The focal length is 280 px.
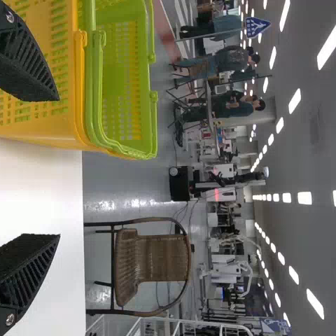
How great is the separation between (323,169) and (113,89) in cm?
529.0

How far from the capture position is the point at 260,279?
7.909 m

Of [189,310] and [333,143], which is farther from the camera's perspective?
[189,310]

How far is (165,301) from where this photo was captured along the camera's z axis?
13.150 feet

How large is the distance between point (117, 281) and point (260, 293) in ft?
24.931

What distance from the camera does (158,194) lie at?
155.56 inches

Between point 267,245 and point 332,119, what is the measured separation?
4466 mm

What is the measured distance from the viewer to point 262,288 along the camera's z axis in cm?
789.3

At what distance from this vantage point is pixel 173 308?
4348mm

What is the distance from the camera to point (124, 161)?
282.9 cm

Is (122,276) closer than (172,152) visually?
Yes

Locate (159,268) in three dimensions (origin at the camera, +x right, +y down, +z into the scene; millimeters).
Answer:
(-61, 686, 1881)

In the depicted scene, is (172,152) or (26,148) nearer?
(26,148)

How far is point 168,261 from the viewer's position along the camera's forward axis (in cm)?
189.8

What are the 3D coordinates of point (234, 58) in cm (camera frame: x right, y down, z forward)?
(116.0, -193.5, 488.4)

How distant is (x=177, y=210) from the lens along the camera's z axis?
200.22 inches

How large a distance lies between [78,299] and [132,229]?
44.51 inches
